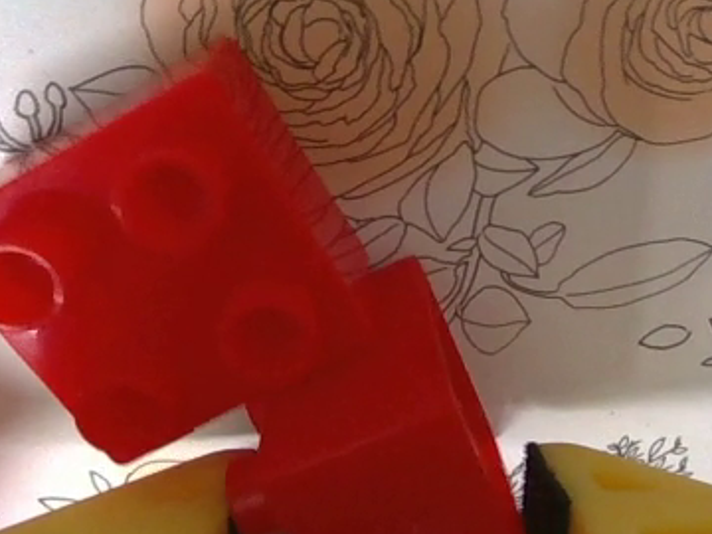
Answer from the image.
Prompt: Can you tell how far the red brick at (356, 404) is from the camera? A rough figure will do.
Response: 8 centimeters

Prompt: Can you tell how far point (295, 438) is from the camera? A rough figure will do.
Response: 8 centimeters

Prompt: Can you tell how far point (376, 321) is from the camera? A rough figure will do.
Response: 8 centimeters

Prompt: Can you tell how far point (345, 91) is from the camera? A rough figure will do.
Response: 9 centimeters

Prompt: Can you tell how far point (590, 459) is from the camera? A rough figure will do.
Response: 8 centimeters

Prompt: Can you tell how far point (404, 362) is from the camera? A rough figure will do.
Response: 8 centimeters

